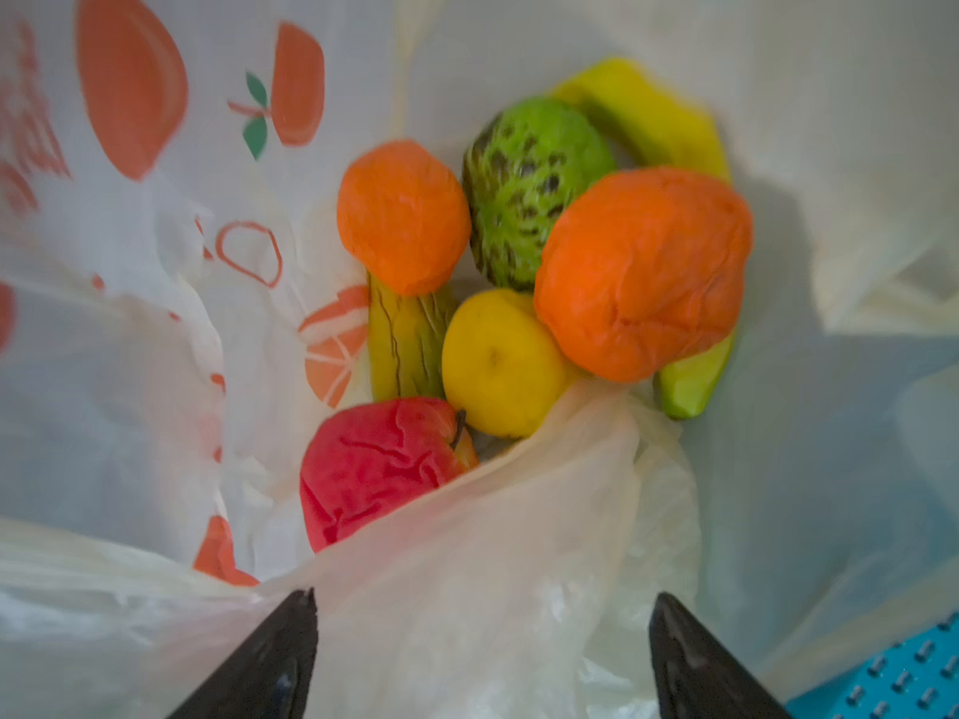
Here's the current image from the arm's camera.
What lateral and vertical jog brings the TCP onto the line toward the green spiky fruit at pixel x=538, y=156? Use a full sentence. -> The horizontal and vertical correction to target the green spiky fruit at pixel x=538, y=156 is 0.9 inches to the right and 3.5 inches up.
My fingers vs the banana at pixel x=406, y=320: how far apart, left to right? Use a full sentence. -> To be in line with the banana at pixel x=406, y=320, the fingertips should slide 1.5 inches to the left.
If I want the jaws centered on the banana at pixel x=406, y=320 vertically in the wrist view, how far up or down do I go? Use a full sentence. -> The vertical component of the banana at pixel x=406, y=320's offset from the gripper axis, in the wrist image, is 0.9 inches up.
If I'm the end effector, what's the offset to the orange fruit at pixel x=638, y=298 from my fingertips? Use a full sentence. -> Relative to the jaws and in their own frame, the orange fruit at pixel x=638, y=298 is 2.0 inches to the right, 2.0 inches up and 2.6 inches forward.
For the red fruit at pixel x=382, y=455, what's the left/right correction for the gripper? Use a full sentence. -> The lateral offset of the red fruit at pixel x=382, y=455 from the gripper fingertips is 1.6 inches to the left.
